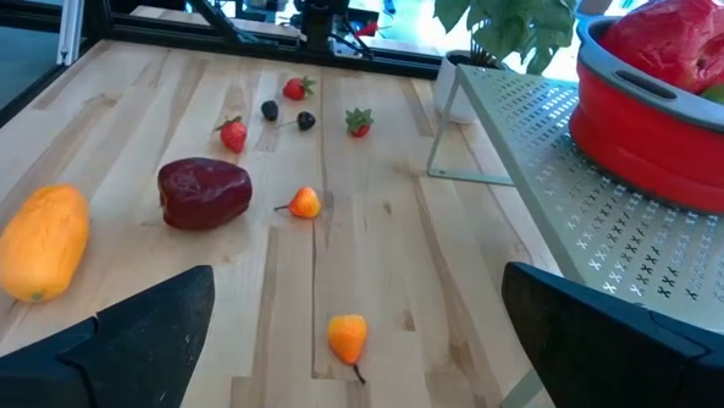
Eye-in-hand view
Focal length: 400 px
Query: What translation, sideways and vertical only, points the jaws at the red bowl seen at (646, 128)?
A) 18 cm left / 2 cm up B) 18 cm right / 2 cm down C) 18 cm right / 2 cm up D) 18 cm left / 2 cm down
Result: C
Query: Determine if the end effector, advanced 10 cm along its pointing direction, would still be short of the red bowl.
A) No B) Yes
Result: B
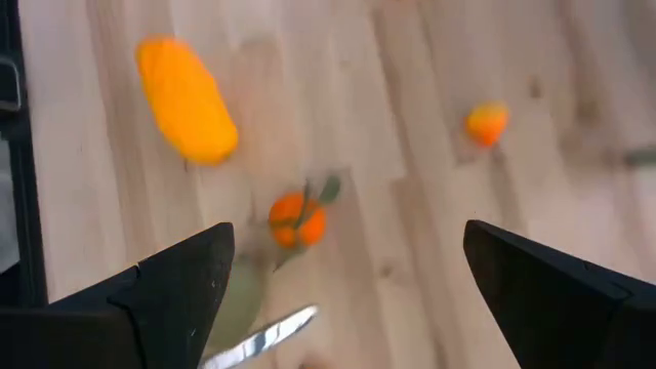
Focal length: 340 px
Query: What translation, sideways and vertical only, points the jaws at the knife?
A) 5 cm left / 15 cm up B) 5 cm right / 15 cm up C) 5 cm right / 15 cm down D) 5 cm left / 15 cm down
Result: D
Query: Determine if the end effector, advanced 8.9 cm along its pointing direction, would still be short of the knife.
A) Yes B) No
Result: A
